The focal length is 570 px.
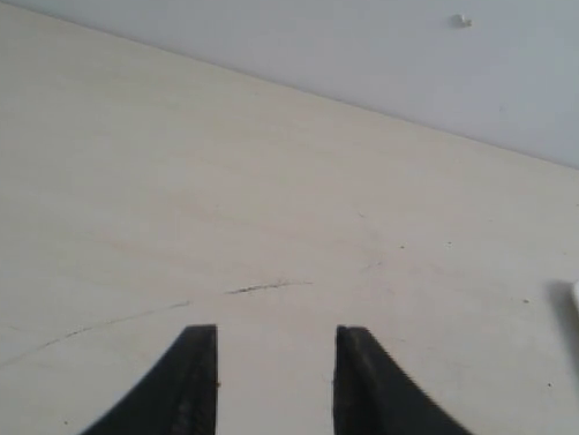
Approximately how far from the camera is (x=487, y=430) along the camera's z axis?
1.105 feet

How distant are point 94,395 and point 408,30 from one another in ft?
1.619

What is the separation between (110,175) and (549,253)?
15.10 inches

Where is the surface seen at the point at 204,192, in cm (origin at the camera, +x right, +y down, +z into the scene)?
(-6.8, -2.0, 44.9)

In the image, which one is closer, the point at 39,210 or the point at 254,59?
the point at 39,210

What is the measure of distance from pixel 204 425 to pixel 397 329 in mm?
298

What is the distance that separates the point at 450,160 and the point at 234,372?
0.388m

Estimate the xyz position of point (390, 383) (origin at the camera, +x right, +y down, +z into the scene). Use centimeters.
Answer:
(1.6, 2.7, 9.2)

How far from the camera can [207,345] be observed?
10.3 centimetres

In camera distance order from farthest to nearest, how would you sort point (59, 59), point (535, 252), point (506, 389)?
point (59, 59) → point (535, 252) → point (506, 389)

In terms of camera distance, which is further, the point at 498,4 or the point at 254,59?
the point at 254,59

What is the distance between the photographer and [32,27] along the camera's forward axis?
602 millimetres

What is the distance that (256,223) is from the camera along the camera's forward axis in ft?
1.433

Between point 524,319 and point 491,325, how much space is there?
0.033m

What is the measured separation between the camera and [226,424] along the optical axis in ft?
0.966

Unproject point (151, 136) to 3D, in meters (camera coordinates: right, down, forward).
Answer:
(-0.121, -0.071, 0.494)

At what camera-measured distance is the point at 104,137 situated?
1.550ft

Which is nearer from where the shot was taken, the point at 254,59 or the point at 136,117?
the point at 136,117

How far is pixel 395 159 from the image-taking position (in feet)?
1.914

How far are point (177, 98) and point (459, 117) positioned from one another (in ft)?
1.088

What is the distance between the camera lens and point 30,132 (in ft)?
1.478

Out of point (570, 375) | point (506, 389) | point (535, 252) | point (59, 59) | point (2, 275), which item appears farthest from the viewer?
point (59, 59)

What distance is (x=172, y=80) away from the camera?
59.3cm
